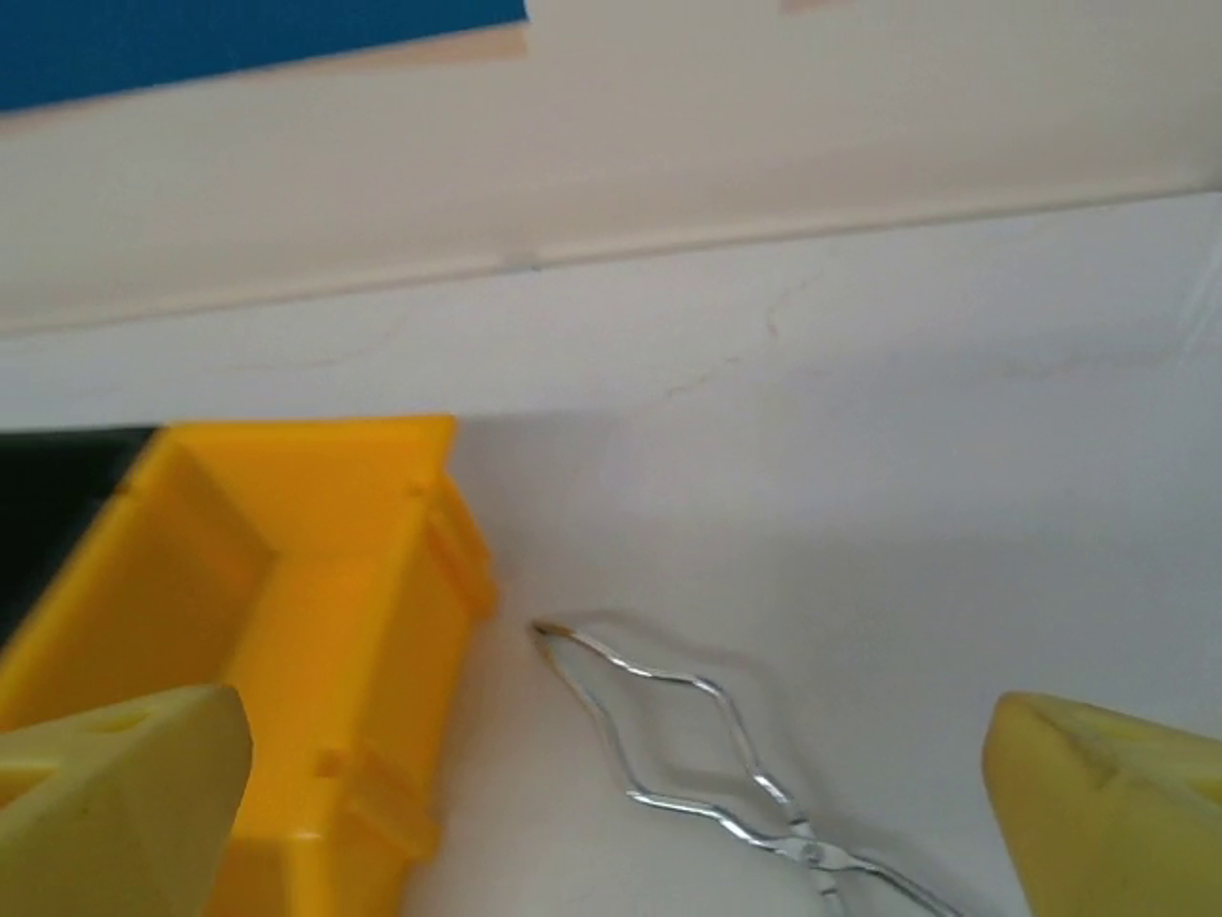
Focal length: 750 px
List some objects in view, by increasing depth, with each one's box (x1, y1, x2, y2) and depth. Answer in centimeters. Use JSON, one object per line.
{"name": "metal crucible tongs", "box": [531, 619, 966, 917], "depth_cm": 21.7}
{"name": "yellow plastic bin", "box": [0, 418, 495, 917], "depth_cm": 32.0}
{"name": "black plastic bin", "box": [0, 428, 155, 644], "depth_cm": 32.6}

